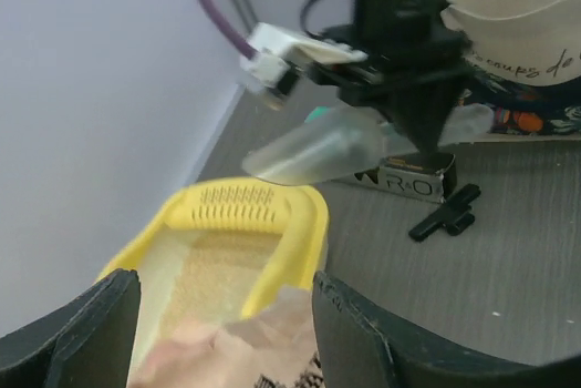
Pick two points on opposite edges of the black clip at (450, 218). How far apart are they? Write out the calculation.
Actual size ≈ 4.3 cm
Opposite edges: (440, 206), (462, 232)
Size in the image = √((462 - 440)² + (232 - 206)²) = 34 px
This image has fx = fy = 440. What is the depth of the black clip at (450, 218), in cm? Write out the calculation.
Depth = focal length · actual size / size in the image = 440 · 4.3 / 34 = 55.6 cm
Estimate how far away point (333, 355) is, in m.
0.120
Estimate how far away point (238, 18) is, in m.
0.930
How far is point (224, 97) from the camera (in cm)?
91.3
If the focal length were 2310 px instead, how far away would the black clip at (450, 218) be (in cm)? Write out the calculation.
Depth = focal length · actual size / size in the image = 2310 · 4.3 / 34 = 292.1 cm
